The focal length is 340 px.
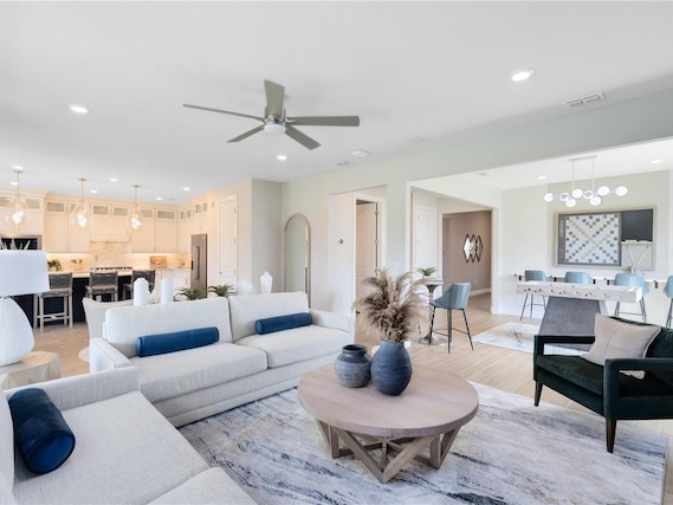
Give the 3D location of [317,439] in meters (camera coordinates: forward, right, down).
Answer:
(2.38, -0.13, 1.32)

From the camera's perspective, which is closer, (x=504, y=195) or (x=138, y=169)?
(x=138, y=169)

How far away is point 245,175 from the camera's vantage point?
6.25 meters

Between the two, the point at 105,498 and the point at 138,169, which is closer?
the point at 105,498

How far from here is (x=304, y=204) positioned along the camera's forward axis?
6.55 metres

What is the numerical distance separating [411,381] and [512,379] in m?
1.95

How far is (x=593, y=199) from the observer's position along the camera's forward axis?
5.13 metres

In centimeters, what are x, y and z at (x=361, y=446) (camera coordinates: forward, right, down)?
(203, 15, 117)

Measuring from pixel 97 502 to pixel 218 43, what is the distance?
2535 mm

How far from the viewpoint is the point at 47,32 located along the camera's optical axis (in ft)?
7.08

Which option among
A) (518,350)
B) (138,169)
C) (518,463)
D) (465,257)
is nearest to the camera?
(518,463)

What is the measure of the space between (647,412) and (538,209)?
556cm

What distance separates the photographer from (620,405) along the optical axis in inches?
87.3

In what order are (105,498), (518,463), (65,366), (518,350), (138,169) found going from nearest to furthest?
(105,498)
(518,463)
(65,366)
(518,350)
(138,169)

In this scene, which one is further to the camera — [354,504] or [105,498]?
[354,504]

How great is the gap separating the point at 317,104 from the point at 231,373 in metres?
2.52

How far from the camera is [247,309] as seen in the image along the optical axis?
3.55m

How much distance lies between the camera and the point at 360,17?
2.02 metres

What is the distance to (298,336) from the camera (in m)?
3.42

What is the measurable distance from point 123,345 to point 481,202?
6.54 m

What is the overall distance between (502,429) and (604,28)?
282 centimetres

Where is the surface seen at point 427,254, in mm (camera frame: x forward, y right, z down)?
(7727, 2083, 54)

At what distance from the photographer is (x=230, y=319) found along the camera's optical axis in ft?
11.2
